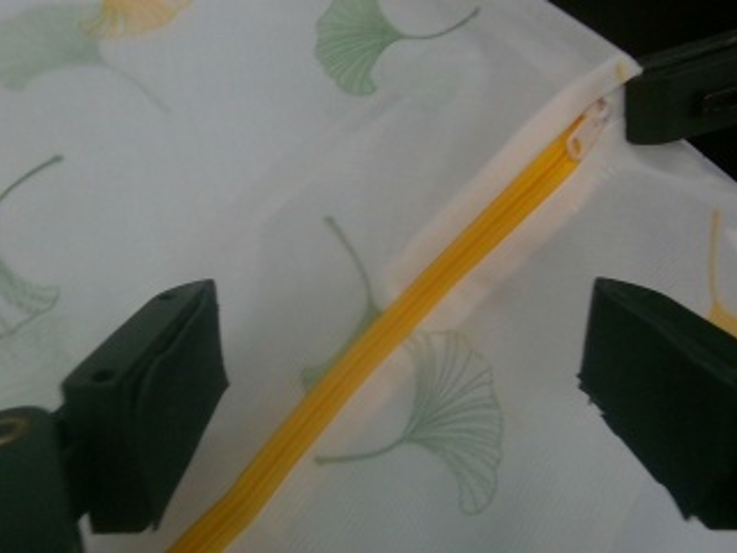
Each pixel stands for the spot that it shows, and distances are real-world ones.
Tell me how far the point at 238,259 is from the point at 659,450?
124 mm

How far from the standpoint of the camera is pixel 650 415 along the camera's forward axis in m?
0.078

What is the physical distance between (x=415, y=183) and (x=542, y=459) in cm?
11.0

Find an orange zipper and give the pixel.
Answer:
[466, 245]

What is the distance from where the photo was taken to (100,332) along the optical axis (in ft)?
0.445

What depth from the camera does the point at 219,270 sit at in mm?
156

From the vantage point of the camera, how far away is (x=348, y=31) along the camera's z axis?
227mm

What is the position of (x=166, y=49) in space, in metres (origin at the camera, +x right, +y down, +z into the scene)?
(-0.076, -0.086, 0.186)

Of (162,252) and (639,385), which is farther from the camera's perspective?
(162,252)

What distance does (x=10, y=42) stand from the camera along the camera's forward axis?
0.537ft

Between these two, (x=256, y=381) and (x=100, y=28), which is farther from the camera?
(x=100, y=28)

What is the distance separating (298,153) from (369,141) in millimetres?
32

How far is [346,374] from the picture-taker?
0.512ft

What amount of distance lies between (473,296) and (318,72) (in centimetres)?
11.3

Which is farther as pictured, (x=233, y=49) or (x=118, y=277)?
(x=233, y=49)

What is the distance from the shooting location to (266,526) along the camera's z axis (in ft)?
0.428

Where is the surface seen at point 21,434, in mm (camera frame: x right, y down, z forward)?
(-40, 18, 55)

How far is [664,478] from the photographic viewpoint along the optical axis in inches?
2.94
